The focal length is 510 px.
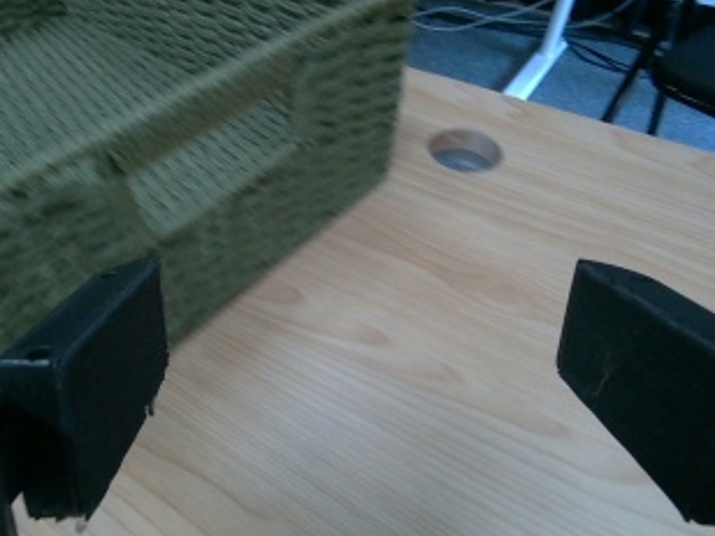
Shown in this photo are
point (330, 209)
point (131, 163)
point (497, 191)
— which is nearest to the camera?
point (131, 163)

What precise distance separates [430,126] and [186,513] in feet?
0.933

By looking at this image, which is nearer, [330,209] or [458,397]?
[458,397]

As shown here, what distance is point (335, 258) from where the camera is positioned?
27.1cm

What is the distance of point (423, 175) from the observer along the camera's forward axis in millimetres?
321

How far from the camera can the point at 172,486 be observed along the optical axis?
0.192 metres

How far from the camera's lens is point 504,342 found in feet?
0.792

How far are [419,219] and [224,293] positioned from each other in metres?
0.120

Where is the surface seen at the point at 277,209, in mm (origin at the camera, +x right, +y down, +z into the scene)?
(-39, -28, 239)

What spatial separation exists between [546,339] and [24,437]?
225mm

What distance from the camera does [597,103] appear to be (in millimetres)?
1545

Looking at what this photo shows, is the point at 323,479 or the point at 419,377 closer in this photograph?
the point at 323,479

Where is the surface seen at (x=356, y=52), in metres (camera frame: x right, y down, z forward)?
(-0.001, -0.097, 0.225)

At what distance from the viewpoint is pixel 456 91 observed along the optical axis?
1.294 feet

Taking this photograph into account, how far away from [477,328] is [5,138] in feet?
1.099

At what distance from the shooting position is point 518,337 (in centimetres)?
24.4

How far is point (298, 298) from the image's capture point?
25.3cm

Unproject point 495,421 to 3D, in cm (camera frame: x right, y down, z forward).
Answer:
(5.7, 6.4, 21.6)

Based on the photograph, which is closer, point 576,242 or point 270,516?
point 270,516

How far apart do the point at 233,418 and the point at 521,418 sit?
0.397ft

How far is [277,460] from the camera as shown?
202 millimetres

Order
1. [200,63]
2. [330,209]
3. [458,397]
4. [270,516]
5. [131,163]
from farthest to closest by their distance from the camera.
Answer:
[200,63] → [330,209] → [458,397] → [270,516] → [131,163]

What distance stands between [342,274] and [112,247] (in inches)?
4.82
